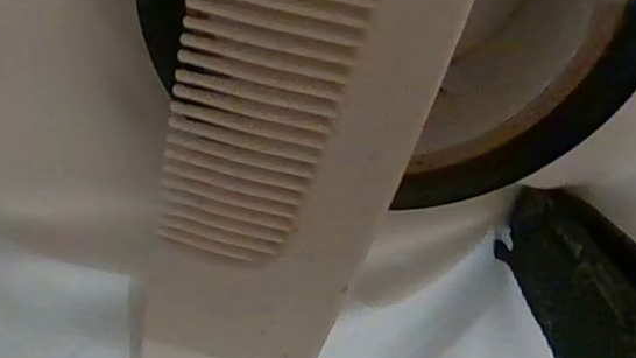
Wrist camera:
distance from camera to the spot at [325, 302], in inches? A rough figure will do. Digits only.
4
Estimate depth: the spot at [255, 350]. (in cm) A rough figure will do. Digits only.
12
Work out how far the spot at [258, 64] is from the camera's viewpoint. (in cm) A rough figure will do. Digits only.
8
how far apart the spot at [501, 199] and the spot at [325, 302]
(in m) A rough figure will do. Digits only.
0.03
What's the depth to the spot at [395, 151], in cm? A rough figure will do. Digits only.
9
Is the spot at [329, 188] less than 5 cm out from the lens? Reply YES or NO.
NO
